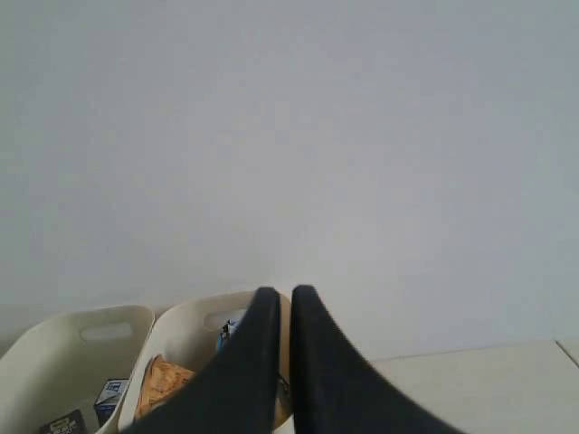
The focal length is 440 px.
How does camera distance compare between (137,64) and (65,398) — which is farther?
(65,398)

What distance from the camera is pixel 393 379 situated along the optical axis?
2.072 ft

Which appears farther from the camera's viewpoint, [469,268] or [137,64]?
[469,268]

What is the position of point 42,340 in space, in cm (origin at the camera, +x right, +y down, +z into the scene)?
(-33.5, 19.4, 61.3)

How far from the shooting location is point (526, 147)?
0.552m

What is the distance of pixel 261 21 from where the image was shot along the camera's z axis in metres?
0.493

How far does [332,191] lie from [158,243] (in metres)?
0.241

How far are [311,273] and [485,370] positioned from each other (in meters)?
0.277

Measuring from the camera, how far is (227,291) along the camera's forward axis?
62.6 cm

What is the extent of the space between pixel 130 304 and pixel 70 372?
0.429 ft

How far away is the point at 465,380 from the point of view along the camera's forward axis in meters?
0.612

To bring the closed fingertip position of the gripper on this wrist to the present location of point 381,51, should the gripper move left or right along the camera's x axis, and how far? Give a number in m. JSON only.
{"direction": "right", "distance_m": 0.106}

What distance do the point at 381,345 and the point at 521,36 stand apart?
0.445 metres

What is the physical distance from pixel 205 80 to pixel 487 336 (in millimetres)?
531

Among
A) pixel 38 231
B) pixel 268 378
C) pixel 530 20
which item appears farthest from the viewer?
pixel 38 231

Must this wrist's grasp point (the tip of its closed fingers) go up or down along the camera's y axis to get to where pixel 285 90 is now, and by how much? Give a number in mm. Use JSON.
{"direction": "up", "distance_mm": 158}

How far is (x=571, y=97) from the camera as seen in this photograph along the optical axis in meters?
0.528

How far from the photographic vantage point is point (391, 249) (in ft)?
1.976

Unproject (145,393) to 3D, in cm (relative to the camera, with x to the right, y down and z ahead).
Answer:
(-15.5, 21.3, 48.8)

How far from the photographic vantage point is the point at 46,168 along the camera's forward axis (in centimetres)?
55.9

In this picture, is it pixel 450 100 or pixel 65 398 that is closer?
pixel 450 100

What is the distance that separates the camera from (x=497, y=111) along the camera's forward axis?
534mm

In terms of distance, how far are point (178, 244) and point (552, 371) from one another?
53.2 centimetres

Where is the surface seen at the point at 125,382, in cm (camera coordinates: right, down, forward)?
(-19.3, 22.0, 53.3)

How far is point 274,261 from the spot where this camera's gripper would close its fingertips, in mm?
491

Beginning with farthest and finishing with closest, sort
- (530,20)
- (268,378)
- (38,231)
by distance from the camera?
1. (38,231)
2. (530,20)
3. (268,378)

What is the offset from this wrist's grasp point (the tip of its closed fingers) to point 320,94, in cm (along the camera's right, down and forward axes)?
(3.9, -15.4, 40.6)
